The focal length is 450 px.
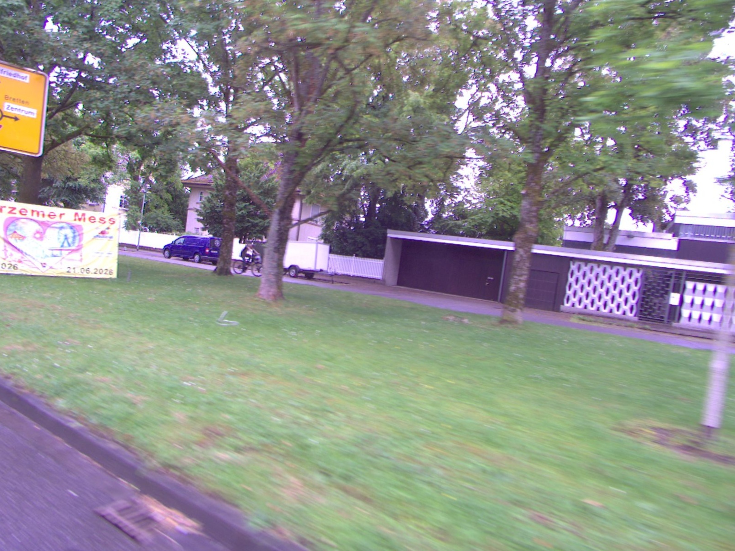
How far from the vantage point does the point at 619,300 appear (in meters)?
23.0

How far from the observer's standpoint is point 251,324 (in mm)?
8308

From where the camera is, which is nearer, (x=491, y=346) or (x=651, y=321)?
(x=491, y=346)

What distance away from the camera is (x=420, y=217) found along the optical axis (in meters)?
31.4

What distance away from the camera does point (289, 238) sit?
12.0 m

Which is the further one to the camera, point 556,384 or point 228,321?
point 228,321

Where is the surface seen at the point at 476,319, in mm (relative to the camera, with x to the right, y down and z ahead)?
(3030, 1191, 12604)

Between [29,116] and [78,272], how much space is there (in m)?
3.92

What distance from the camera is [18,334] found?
596 centimetres

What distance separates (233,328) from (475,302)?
670 inches

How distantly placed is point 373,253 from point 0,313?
23.8 meters

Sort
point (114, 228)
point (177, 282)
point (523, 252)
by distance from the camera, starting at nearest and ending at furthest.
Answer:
point (523, 252), point (114, 228), point (177, 282)

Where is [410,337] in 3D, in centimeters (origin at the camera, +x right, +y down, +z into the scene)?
(83, 115, 871)

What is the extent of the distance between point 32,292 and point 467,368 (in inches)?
341

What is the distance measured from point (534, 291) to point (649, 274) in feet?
21.2

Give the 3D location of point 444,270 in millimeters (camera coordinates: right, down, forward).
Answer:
(4956, -324, 29071)

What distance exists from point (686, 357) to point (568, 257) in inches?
594

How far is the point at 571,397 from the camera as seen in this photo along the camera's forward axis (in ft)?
18.3

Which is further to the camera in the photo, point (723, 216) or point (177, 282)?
point (723, 216)

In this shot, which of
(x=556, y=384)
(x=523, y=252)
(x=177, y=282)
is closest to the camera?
(x=556, y=384)

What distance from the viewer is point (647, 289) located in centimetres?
2238

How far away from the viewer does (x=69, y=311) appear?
7.64m

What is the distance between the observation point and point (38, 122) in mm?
11550
